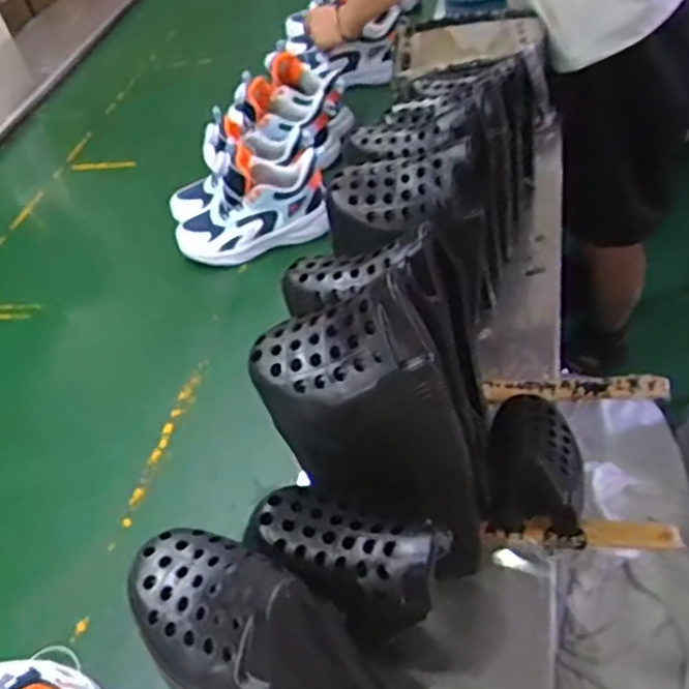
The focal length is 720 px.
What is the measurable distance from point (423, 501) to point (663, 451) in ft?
2.70

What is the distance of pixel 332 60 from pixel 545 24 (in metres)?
0.40

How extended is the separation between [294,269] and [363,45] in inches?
33.91

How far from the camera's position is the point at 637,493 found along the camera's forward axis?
98.7 centimetres

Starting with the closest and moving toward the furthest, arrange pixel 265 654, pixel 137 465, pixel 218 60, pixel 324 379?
1. pixel 265 654
2. pixel 324 379
3. pixel 137 465
4. pixel 218 60

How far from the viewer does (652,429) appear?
3.921 ft

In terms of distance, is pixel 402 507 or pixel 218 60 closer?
pixel 402 507

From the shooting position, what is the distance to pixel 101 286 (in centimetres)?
100.8

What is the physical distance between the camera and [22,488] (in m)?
0.82

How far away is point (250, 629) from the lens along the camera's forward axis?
0.36 metres

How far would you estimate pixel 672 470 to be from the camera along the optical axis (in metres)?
1.18

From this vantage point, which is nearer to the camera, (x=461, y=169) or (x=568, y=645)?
(x=461, y=169)

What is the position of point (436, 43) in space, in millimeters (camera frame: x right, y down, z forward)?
(133, -437, 1050)

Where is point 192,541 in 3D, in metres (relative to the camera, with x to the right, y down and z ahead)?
(-0.089, 0.116, 0.425)

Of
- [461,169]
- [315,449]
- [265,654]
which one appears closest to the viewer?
[265,654]

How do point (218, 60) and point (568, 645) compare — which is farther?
point (218, 60)

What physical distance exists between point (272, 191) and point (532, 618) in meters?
0.61

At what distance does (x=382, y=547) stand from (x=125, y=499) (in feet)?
1.39

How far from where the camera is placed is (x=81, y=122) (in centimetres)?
145.5

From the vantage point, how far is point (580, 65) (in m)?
1.01

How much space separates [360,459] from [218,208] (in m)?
0.57

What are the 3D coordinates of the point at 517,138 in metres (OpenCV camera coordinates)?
(0.189, -0.225, 0.788)

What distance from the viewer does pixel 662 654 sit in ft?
3.10
